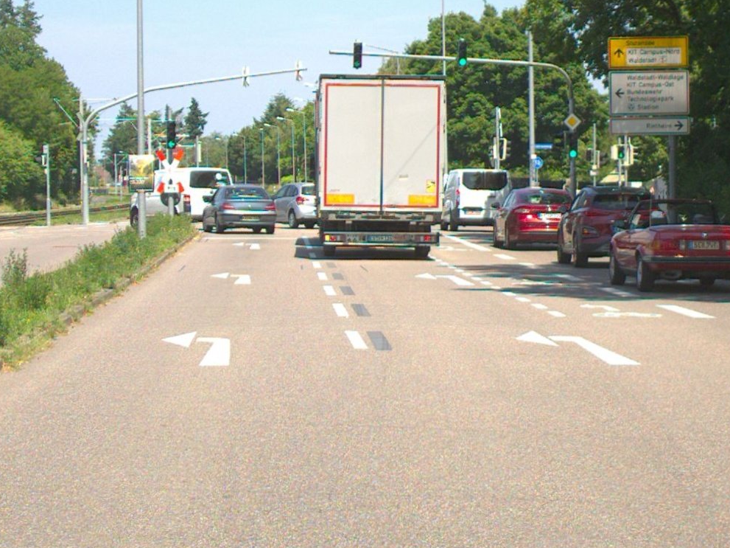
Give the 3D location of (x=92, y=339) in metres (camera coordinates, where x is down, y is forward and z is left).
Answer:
(0.63, 24.55, 2.65)

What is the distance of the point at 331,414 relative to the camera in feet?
54.2

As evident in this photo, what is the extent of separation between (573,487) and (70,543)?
2987mm

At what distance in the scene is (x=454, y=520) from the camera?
11357 millimetres

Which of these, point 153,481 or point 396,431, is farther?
point 396,431

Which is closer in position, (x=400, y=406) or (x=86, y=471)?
(x=86, y=471)

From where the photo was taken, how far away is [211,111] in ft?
238

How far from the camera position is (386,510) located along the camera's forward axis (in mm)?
11686

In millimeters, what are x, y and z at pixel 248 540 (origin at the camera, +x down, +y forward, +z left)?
(1126, 10773, 496)

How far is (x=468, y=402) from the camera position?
1754 cm

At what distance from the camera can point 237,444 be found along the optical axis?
14679 millimetres

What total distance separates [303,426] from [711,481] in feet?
12.2

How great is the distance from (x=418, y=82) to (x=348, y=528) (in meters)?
40.3

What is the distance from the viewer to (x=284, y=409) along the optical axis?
16.9 metres

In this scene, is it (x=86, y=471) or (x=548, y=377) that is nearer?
(x=86, y=471)

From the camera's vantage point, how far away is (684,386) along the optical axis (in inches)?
743

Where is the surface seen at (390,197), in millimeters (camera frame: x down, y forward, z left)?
(-1544, 51106, -527)

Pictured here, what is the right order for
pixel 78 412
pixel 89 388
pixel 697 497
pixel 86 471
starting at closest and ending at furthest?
pixel 697 497, pixel 86 471, pixel 78 412, pixel 89 388

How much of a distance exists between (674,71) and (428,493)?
197ft

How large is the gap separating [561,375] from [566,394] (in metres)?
1.71

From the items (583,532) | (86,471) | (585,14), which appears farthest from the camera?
(585,14)

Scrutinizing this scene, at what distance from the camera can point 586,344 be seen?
2402 centimetres

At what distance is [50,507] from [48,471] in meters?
1.50
